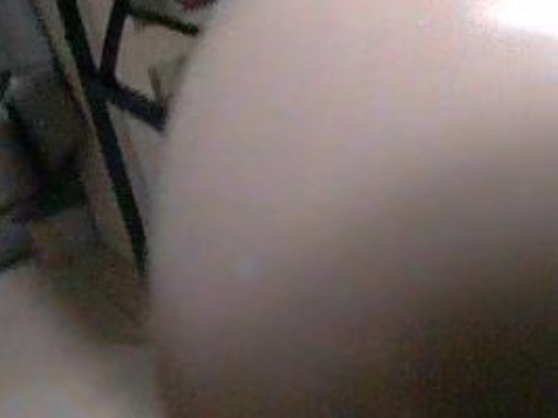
The distance from the camera to point (x=268, y=230) comes out to 2.4 in.
The camera depth at point (x=352, y=49) is 2.4 in.
Looking through the camera, point (x=508, y=345) is about 2.1 in away.
The camera depth at point (x=301, y=88) is 2.5 in.
From the viewpoint of this photo, point (x=226, y=245) is 2.6 in away.
